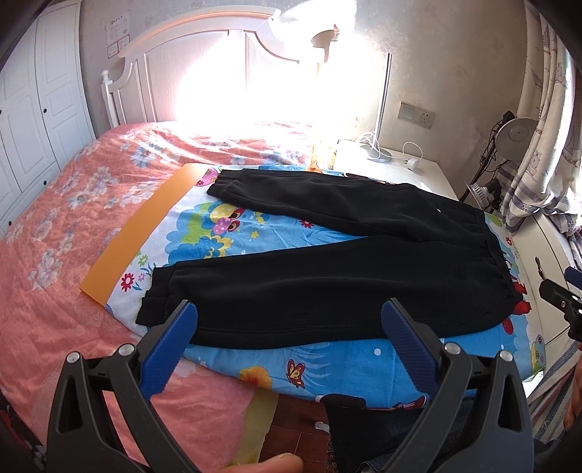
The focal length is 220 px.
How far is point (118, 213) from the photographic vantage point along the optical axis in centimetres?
55.2

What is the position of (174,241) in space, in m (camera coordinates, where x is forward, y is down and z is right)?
(0.480, 0.006, -0.274)

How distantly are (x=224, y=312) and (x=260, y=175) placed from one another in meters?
0.43

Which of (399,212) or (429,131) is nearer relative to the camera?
(399,212)

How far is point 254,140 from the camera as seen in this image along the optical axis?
799mm

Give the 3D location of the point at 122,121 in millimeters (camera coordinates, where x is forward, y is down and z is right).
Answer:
(1086, -829, -1181)

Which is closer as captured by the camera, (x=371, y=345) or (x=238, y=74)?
(x=371, y=345)

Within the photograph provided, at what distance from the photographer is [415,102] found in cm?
74.1

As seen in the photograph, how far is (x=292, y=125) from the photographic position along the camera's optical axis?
0.86 meters

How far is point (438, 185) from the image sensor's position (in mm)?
742

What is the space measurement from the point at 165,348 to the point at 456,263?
54.5 cm

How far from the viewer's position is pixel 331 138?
3.219 feet

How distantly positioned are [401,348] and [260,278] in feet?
1.09

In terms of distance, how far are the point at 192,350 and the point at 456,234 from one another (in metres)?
0.64

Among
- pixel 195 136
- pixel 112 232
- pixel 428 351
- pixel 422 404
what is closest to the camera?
pixel 428 351

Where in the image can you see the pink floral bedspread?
(62, 218)

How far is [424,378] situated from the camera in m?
0.06

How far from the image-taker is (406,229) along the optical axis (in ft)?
1.52
